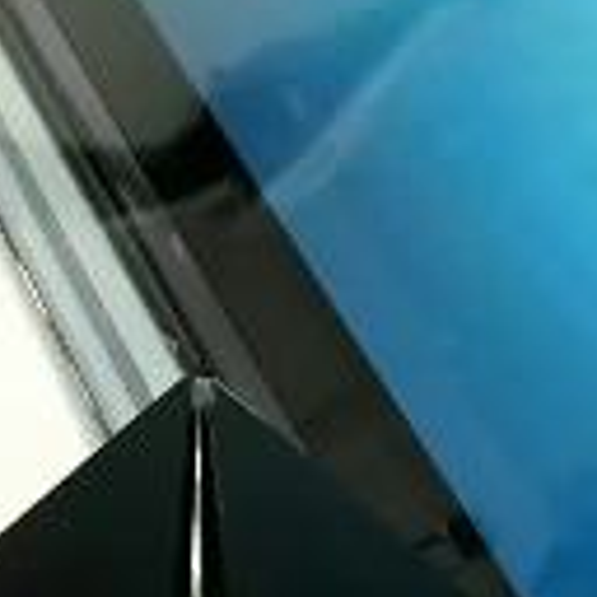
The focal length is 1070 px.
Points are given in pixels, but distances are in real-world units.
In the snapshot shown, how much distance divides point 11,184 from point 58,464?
125 millimetres

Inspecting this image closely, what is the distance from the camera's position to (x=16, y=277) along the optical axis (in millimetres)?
443

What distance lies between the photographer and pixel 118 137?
44.1 centimetres

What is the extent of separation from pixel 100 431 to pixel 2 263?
0.089m

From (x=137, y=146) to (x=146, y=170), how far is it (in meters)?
0.012

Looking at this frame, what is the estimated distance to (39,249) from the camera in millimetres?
441

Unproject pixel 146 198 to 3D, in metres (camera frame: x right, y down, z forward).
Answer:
(-0.062, -0.041, 0.431)

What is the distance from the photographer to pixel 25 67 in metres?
0.465

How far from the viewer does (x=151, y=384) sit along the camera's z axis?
0.411 meters

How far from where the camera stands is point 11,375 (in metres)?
0.431

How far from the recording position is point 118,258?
16.95 inches

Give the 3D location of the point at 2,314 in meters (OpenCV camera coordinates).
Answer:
(-0.124, 0.007, 0.440)

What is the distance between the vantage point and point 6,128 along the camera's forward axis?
461 mm

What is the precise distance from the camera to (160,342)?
41.4 centimetres

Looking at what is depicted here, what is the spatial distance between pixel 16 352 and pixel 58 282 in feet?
0.111

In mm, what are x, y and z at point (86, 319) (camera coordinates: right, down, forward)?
(-86, 9, 426)
